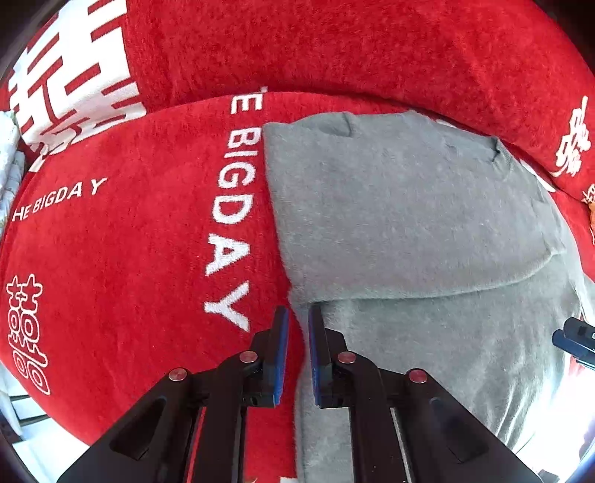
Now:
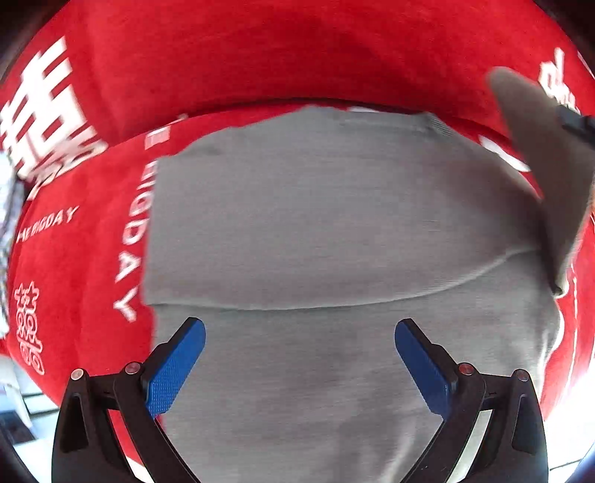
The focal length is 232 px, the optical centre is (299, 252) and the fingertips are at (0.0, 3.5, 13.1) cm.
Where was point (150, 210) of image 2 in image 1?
[256, 183]
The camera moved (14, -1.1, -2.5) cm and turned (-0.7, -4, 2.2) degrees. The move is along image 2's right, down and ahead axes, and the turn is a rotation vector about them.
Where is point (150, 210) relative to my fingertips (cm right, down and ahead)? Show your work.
Same point in image 1: (256, 183)
Lens distortion: too large to triangulate
Estimated depth: about 21.5 cm
Right of the camera: about -16.6 cm
Down from the camera: about -4.7 cm
Offset = (right, down, depth) - fingertips = (-16.6, -4.7, 21.5) - (0.0, 3.5, 13.1) = (-16.6, -8.2, 8.4) cm
Between the fingers? no
